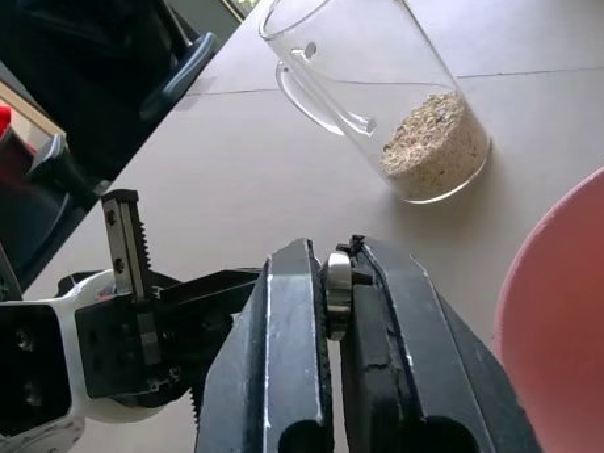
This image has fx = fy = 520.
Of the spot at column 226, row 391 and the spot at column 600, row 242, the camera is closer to the spot at column 226, row 391.
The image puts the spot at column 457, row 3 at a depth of 39.6 cm.
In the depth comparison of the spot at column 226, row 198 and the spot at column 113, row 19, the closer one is the spot at column 226, row 198.
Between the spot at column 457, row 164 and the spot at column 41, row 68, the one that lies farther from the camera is the spot at column 41, row 68.
